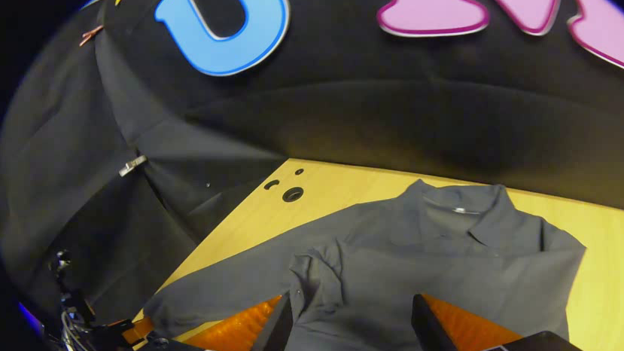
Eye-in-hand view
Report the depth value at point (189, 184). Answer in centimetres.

77.6 centimeters.

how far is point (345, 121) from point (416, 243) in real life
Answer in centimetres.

I get 26.2 centimeters.

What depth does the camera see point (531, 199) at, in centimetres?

I'd say 29.8 centimeters.

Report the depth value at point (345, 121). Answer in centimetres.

41.2 centimeters from the camera.

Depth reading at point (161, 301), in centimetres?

37.6 centimeters from the camera.

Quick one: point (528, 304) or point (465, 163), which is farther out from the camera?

Point (465, 163) lies farther out.

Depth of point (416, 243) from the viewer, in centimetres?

The camera is 33.5 centimeters from point (416, 243).

